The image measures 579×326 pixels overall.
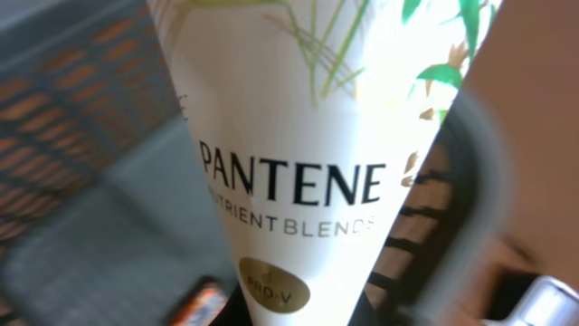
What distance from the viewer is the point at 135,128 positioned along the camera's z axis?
32.4cm

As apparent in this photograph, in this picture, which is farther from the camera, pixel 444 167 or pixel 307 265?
pixel 444 167

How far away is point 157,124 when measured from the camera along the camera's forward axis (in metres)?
0.349

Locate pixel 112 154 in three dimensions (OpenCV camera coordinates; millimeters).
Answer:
(-199, -11, 326)

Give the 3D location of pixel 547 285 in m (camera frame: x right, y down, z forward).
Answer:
(0.426, 0.202, 0.482)

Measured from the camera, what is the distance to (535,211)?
0.480 m

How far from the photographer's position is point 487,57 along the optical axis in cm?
35.6

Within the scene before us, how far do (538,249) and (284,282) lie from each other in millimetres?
671

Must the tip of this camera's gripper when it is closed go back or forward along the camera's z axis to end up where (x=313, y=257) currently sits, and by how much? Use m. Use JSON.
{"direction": "back", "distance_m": 0.031}

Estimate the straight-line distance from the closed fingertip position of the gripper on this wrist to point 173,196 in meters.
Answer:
0.309

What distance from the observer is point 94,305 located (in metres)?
0.329

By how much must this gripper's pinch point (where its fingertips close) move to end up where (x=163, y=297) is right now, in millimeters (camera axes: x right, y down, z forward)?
(-152, 126, 255)

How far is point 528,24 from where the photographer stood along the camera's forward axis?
0.313 meters

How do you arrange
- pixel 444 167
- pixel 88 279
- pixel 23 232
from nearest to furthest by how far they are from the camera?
pixel 444 167 → pixel 23 232 → pixel 88 279

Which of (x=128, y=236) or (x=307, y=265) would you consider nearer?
(x=307, y=265)

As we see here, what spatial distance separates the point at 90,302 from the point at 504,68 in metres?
0.554

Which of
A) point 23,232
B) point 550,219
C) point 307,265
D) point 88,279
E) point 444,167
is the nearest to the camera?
point 307,265

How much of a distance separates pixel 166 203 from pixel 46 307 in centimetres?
15.8

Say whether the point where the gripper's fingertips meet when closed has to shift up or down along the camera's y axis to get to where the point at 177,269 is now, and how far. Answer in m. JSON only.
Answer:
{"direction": "down", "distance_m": 0.096}

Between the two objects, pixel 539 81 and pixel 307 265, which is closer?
pixel 307 265

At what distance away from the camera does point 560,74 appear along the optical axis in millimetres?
319

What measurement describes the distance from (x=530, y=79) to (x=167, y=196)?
45.6cm

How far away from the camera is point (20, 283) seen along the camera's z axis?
0.997 feet

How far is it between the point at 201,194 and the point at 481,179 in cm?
30.6

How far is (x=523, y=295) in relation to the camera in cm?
49.6

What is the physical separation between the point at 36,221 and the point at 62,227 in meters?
0.026

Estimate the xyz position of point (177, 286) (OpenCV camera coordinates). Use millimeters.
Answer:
(-138, 149, 356)
